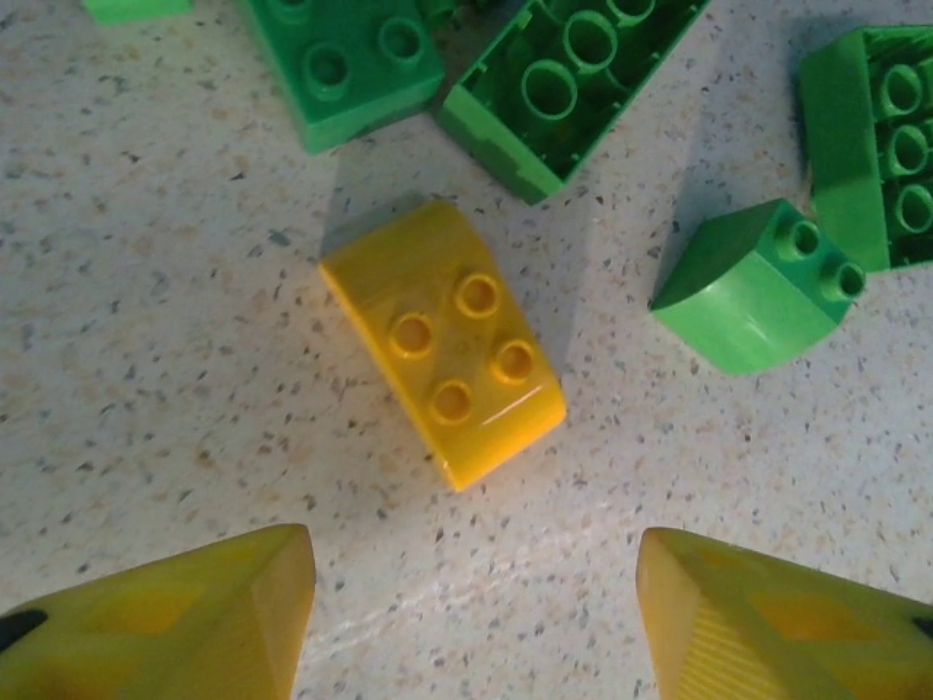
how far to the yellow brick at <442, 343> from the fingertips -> Approximately 4.4cm.
